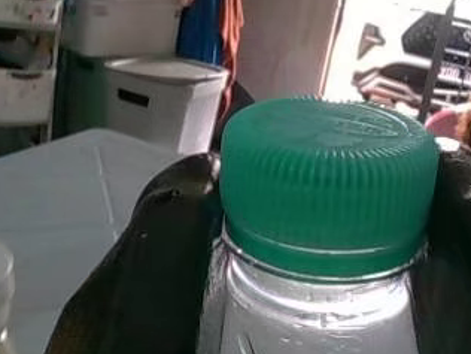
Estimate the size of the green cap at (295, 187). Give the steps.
Physical size ≈ 2.8 cm
Edges: (220, 181), (431, 199)
Size in pixels = sqrt((431 - 220)^2 + (199 - 181)^2) = 212 px
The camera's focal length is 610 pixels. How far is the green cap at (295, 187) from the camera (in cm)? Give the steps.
Depth = focal length * physical size / size in pixels = 610 * 2.8 / 212 = 8.1 cm
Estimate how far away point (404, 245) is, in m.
0.08
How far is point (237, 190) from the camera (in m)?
0.08
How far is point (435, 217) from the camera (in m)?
0.08
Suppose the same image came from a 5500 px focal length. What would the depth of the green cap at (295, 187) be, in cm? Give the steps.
Depth = focal length * physical size / size in pixels = 5500 * 2.8 / 212 = 72.6 cm
